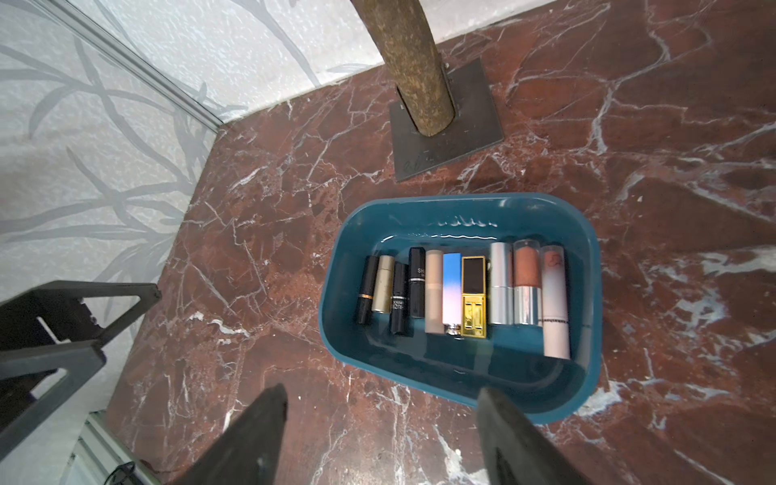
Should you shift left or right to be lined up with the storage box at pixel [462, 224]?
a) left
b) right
b)
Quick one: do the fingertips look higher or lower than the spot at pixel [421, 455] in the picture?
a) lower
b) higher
b)
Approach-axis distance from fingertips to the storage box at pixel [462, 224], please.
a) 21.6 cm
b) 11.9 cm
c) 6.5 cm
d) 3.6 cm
a)
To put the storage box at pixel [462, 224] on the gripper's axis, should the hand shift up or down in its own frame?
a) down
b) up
a)
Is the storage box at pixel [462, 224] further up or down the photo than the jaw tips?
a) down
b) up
b)
